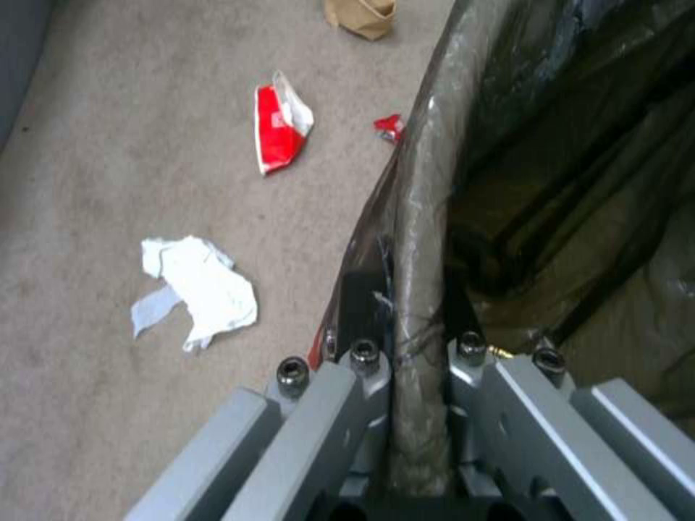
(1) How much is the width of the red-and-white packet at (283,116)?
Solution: 0.105 m
